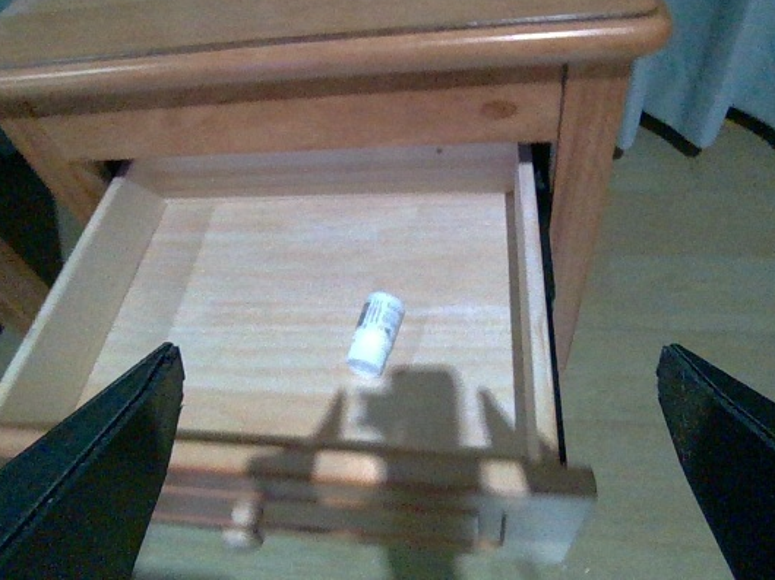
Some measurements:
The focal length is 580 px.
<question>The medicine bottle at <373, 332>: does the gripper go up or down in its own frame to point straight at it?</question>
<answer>Down.</answer>
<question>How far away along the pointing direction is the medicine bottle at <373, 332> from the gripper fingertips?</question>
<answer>10.2 in.</answer>
